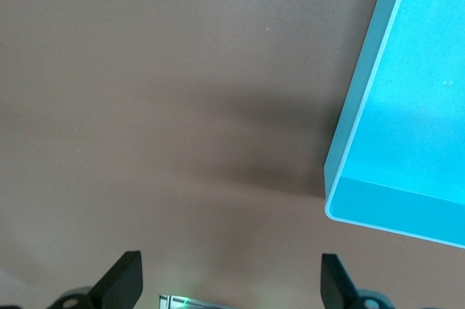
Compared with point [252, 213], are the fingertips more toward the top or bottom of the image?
Bottom.
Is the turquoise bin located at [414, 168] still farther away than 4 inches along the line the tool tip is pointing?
Yes.
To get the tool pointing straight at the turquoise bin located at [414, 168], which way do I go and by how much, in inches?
Right: 9.0 inches / up: 0.3 inches.
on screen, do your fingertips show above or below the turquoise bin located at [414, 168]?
Below.
